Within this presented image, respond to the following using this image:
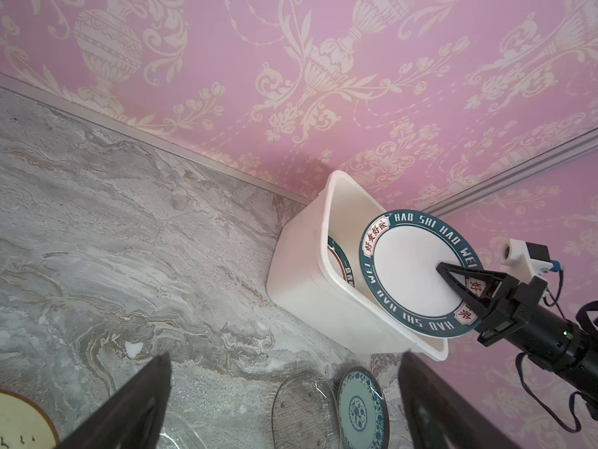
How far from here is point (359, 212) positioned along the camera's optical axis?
55.1 cm

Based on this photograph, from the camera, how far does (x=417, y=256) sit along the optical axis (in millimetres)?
399

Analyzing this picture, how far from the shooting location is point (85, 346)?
287 mm

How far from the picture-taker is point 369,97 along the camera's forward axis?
1.541 feet

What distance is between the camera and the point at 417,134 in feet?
1.851

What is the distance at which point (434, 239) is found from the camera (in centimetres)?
41.1

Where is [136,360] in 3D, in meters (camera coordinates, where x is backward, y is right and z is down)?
(-0.314, -0.207, 0.161)

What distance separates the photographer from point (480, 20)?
0.384 m

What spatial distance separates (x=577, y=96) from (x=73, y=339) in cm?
91.5

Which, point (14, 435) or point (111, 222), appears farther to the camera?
point (111, 222)

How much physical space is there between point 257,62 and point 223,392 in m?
0.465

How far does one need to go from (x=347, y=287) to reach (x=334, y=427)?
0.920 feet

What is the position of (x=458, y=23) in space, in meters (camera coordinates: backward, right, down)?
(-0.383, 0.232, -0.275)

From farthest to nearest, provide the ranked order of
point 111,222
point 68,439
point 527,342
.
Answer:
point 111,222
point 527,342
point 68,439

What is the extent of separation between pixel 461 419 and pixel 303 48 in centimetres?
43.2

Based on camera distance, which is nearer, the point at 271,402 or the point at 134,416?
the point at 134,416

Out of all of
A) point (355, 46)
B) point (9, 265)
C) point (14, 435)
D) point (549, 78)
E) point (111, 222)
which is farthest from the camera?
point (549, 78)

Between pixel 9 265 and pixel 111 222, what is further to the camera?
pixel 111 222

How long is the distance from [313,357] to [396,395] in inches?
10.50

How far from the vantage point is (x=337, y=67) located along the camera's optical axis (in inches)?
16.30

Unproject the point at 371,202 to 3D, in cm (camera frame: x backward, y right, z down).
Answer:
(-53.0, 14.7, -4.2)

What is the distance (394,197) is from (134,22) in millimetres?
693

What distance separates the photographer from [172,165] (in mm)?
458
